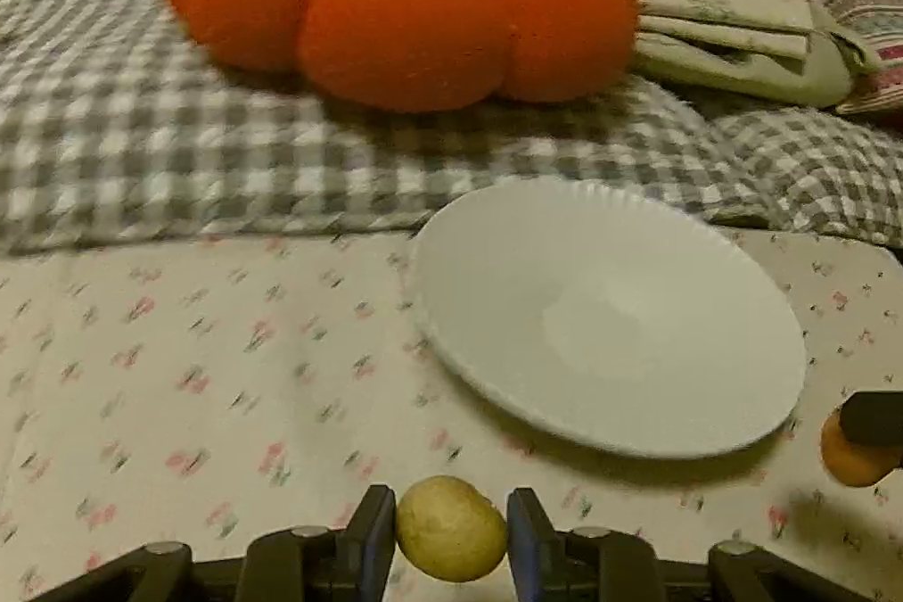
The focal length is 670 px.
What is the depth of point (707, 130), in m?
0.519
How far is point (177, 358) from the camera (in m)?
0.312
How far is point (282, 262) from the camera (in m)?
0.374
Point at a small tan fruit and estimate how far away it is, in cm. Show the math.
Pixel: (451, 528)
Opposite edges: (451, 476), (451, 582)
Apparent size = 582 - 476 = 106 px
Real size ~ 2.4 cm
Depth = focal length * real size / apparent size = 670 * 2.4 / 106 = 15.2 cm
